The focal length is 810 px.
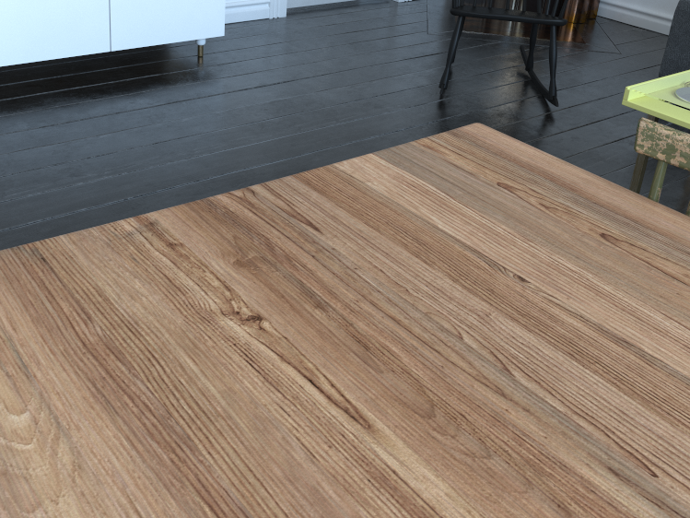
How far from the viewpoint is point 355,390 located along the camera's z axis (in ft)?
2.76

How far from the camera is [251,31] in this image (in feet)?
14.3

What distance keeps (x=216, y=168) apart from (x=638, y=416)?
2.18 meters

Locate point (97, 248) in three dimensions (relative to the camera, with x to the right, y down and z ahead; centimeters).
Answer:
(-31, -1, 101)

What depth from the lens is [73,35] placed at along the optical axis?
3339mm

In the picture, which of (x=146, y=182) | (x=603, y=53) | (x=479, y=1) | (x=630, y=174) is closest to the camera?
(x=146, y=182)

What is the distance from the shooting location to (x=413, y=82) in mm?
3836

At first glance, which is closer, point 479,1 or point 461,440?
point 461,440

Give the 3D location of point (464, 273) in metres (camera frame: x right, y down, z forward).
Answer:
(0.15, 0.02, 1.05)

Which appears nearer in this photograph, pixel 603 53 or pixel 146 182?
pixel 146 182

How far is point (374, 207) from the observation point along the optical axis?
1.17 metres

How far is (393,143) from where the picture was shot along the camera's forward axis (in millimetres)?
3183

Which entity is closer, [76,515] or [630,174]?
[76,515]

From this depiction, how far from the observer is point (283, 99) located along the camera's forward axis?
11.5 feet

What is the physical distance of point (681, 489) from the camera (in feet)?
2.55

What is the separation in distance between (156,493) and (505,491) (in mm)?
298

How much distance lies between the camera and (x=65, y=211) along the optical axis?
98.1 inches

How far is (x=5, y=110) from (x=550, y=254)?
266 centimetres

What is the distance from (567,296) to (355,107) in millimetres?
2565

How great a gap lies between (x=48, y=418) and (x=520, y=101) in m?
3.28

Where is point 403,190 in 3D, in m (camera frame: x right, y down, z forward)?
(0.09, -0.10, 1.23)

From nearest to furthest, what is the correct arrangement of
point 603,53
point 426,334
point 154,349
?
point 154,349
point 426,334
point 603,53

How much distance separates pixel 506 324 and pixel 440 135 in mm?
543
